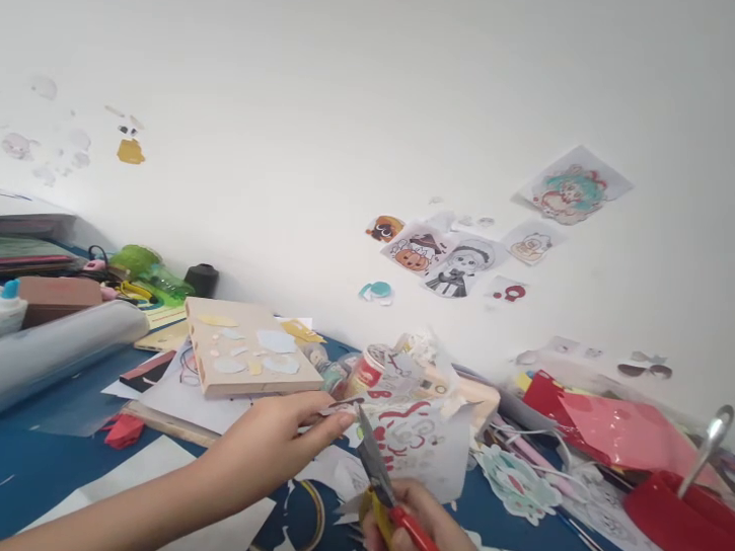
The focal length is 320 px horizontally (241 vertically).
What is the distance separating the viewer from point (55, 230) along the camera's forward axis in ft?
2.167

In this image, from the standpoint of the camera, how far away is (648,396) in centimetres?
71.1

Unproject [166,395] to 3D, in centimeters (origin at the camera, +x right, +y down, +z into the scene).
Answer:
(-20.8, 16.5, 31.7)

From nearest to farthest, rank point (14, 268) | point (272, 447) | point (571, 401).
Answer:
point (272, 447) < point (14, 268) < point (571, 401)

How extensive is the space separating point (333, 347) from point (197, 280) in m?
0.334

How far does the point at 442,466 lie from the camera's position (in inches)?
11.54

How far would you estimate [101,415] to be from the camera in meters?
0.304

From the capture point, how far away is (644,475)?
0.572m

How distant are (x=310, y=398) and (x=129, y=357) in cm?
32.8

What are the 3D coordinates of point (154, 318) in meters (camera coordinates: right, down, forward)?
(-0.381, 0.101, 0.542)

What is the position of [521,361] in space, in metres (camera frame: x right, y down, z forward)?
(0.304, 0.229, 0.697)

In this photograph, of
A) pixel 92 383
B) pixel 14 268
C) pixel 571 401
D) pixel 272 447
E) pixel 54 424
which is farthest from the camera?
pixel 571 401

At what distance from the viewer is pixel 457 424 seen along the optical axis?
285 mm

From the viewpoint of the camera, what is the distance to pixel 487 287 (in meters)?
0.652

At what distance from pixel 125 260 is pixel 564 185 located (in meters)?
0.837

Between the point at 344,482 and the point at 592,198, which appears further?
the point at 592,198

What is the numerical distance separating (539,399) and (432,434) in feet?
1.570

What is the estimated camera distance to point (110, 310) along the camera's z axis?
41.4 cm

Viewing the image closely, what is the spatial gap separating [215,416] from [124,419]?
0.085 meters

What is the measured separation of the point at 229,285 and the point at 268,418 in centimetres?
56.1

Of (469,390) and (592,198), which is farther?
(592,198)

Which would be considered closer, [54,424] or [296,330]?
[54,424]

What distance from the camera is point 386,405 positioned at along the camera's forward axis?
258 mm
